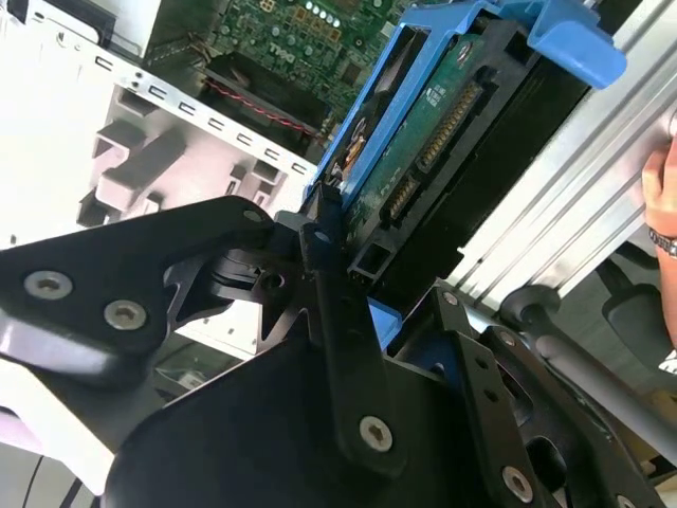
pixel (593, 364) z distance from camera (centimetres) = 52
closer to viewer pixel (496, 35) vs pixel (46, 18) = pixel (496, 35)
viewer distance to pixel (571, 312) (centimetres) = 166
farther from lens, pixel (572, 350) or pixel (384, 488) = pixel (572, 350)
